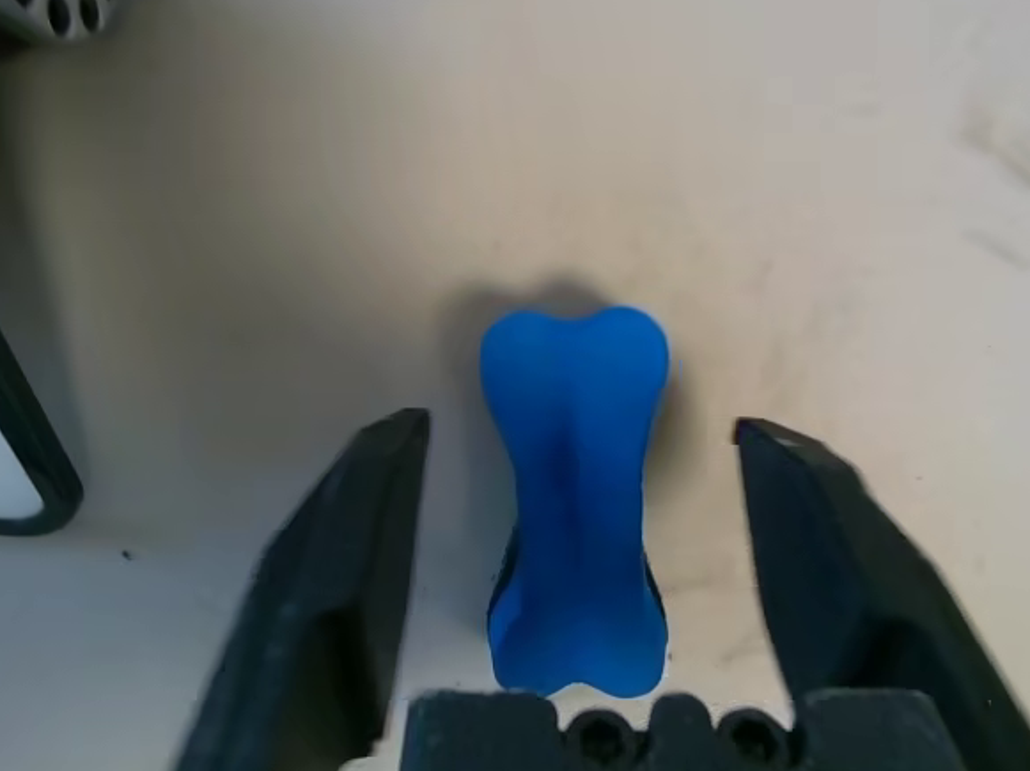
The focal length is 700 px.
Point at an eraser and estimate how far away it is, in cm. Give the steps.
Pixel: (578, 497)
Opposite edges: (575, 318), (575, 683)
Size in the image = 683 - 318 = 365 px
Actual size ≈ 5.9 cm
Distance = focal length * actual size / size in the image = 700 * 5.9 / 365 = 11.3 cm
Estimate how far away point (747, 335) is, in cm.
13.2
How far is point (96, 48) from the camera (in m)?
0.122
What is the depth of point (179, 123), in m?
0.124
